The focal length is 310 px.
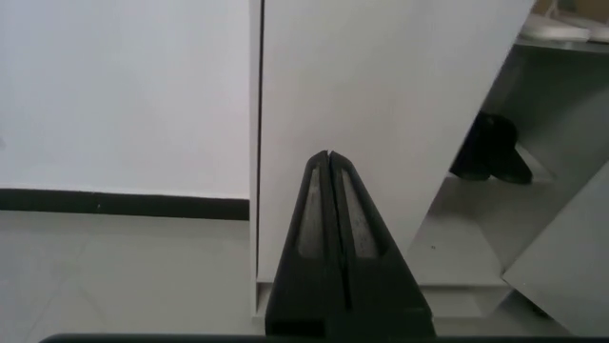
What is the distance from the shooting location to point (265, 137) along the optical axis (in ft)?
1.007

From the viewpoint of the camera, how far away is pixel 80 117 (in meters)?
0.572

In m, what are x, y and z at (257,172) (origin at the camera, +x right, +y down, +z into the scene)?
(-0.049, -0.003, 0.332)

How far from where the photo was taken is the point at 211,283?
62.2 centimetres

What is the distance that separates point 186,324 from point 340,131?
0.473 meters

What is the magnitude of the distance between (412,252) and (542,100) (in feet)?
1.108

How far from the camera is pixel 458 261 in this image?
1.914ft

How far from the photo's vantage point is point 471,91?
0.302 metres

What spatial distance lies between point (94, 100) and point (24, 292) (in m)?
0.384

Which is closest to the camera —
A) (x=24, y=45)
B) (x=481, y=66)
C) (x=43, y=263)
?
(x=481, y=66)

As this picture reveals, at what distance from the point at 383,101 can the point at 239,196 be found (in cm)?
47.9

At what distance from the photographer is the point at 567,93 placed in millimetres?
467

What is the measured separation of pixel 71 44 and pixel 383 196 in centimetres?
53.7

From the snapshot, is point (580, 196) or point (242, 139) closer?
point (580, 196)

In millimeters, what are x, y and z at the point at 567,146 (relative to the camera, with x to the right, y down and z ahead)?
(396, -44, 462)

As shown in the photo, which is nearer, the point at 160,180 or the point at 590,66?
the point at 590,66

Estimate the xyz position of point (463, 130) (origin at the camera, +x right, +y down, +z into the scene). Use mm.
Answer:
(171, -49, 331)

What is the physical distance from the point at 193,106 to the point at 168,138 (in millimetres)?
92

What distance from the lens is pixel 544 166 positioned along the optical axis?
0.501 m

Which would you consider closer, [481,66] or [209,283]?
[481,66]

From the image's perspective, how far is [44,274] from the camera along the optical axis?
60.2 cm

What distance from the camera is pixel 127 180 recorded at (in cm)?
66.3

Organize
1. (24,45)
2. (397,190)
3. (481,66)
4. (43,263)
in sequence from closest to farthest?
(481,66) < (397,190) < (24,45) < (43,263)
